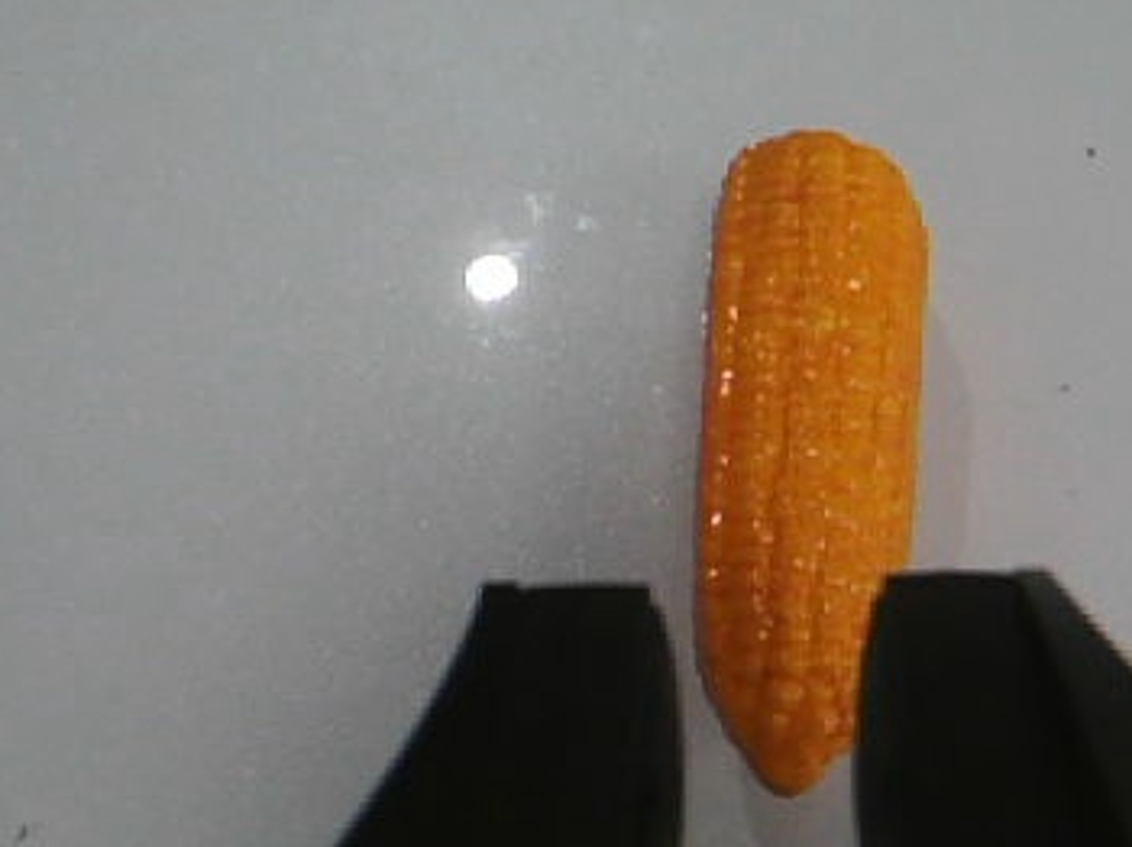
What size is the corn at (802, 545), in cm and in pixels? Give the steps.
Physical size ≈ 13.2 cm
Opposite edges: (787, 793), (828, 135)
Size in the image = √((828 - 787)² + (793 - 135)²) = 659 px
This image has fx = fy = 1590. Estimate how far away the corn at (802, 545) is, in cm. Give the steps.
Distance = focal length · physical size / size in the image = 1590 · 13.2 / 659 = 31.8 cm
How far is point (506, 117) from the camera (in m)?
0.39
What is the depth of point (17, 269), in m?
0.38
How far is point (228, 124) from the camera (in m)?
0.40
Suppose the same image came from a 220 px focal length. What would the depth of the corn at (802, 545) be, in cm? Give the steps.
Distance = focal length · physical size / size in the image = 220 · 13.2 / 659 = 4.4 cm
